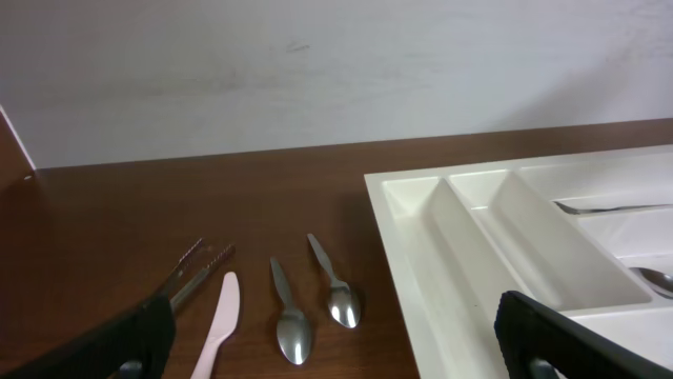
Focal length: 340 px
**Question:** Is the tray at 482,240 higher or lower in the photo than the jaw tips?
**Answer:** higher

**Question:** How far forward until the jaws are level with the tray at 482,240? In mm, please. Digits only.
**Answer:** 183

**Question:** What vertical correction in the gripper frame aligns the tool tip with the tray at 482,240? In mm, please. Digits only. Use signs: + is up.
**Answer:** -102

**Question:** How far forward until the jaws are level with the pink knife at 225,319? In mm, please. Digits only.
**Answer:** 150

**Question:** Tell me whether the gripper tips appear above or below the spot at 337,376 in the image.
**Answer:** above

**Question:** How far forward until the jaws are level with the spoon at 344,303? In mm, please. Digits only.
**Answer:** 152

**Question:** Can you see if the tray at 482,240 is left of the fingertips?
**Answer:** no

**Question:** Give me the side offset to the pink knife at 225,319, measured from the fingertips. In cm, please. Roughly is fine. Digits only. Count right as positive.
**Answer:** -10

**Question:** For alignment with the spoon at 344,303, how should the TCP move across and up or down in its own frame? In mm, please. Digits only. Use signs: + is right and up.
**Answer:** 6, -146

